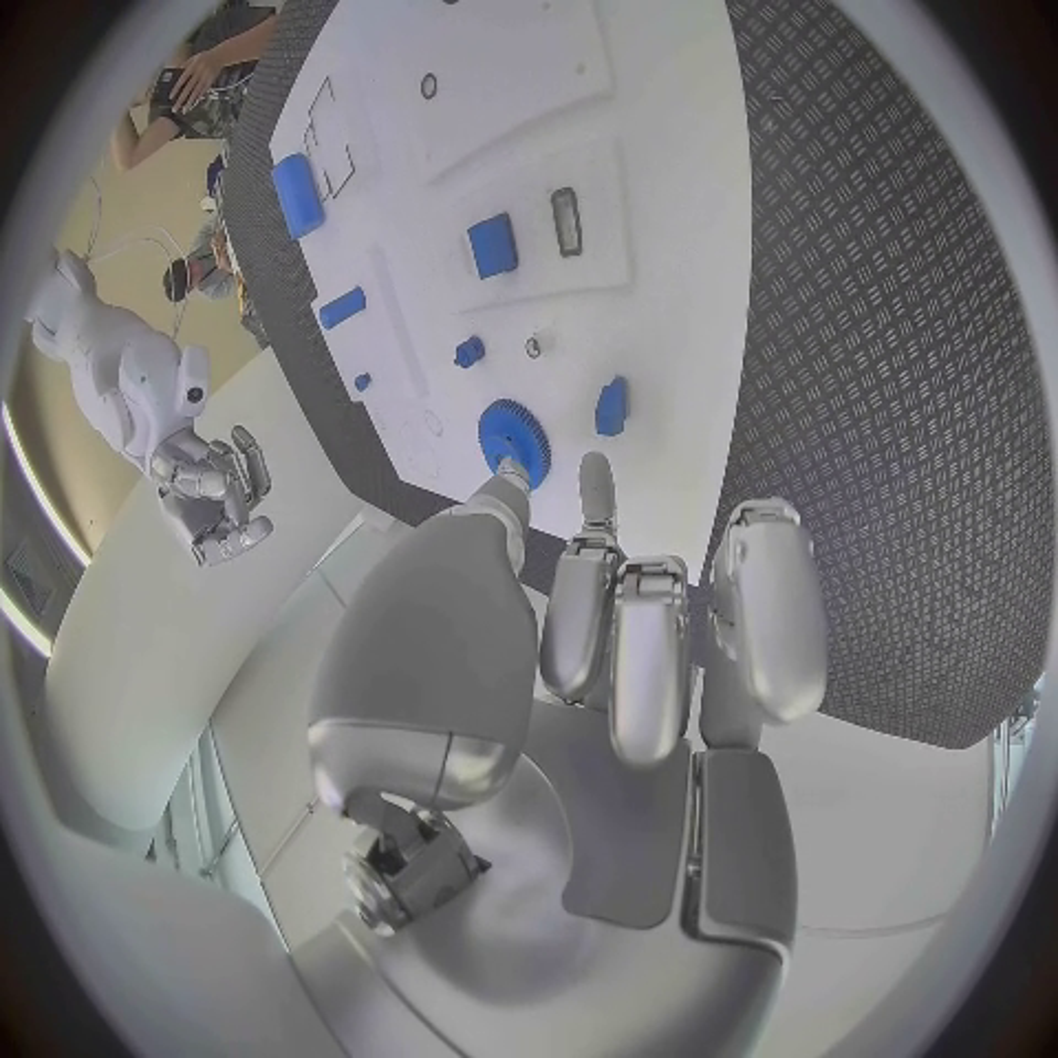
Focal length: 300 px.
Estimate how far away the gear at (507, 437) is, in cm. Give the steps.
Real size ≈ 5.4 cm
Edge pixels: (480, 423), (551, 459)
Size in the image = sqrt((551 - 480)^2 + (459 - 423)^2) = 80 px
Depth = focal length * real size / size in the image = 300 * 5.4 / 80 = 20.2 cm
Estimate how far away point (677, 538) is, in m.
0.180
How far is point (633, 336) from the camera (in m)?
0.124
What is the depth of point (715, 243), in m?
0.083
